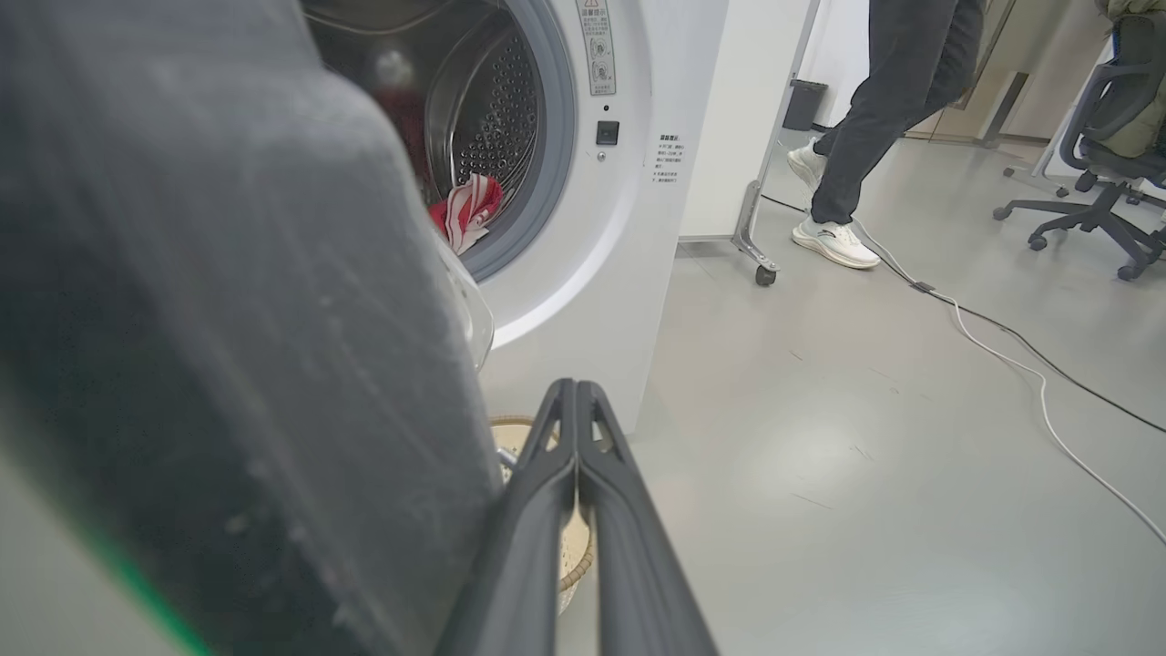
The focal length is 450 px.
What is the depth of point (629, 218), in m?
0.43
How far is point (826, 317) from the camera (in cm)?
101.5
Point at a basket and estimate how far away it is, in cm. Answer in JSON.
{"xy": [512, 426], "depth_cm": 51.3}
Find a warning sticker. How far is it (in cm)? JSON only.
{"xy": [669, 148], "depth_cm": 39.8}
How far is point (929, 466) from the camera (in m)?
0.69
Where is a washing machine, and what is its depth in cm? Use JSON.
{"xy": [540, 94], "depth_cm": 36.5}
